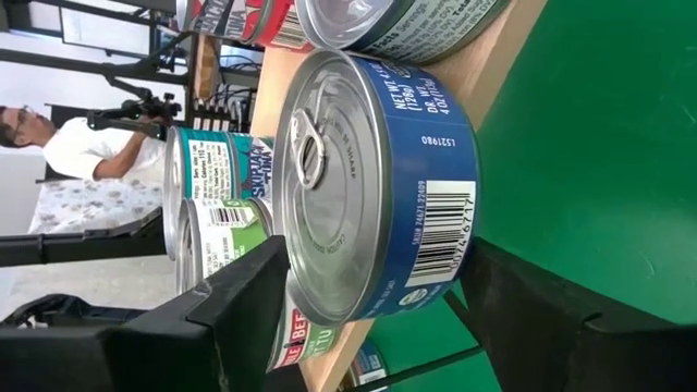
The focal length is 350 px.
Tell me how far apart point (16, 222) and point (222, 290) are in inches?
154.20

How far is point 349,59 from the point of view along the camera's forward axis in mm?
93

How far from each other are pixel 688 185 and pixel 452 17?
16.9cm

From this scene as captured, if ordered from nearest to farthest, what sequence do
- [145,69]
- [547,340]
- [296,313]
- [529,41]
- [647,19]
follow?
[547,340] < [296,313] < [647,19] < [529,41] < [145,69]

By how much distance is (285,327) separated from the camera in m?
0.15

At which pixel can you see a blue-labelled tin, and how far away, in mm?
[376, 185], 82 mm

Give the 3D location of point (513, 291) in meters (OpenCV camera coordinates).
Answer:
(0.037, 0.021, 0.077)

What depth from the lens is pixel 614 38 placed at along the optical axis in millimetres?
201

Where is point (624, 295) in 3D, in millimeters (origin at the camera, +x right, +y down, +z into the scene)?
(156, 57, 196)

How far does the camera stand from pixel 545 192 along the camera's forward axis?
235mm

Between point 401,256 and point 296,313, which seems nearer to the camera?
point 401,256

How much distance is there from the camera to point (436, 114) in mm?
89

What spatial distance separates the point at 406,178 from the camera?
0.269 feet

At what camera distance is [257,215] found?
15.8cm

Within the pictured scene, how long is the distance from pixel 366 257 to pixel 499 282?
0.103 ft

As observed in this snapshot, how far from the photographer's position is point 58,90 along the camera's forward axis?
3219 millimetres

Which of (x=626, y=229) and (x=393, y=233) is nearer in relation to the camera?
(x=393, y=233)

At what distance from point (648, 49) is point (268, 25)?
200mm
